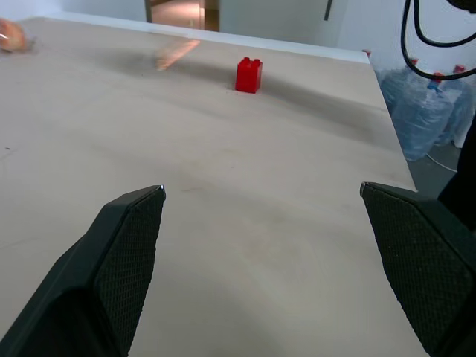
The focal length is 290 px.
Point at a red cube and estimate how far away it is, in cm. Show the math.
Pixel: (249, 75)
Edges: (246, 92), (250, 59)
Size in pixels = sqrt((250 - 246)^2 + (92 - 59)^2) = 33 px
Real size: about 4.8 cm
Distance from the camera = focal length * real size / size in pixels = 290 * 4.8 / 33 = 42.2 cm
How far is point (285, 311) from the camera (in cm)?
18.0
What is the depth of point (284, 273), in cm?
20.3
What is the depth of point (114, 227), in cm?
6.7
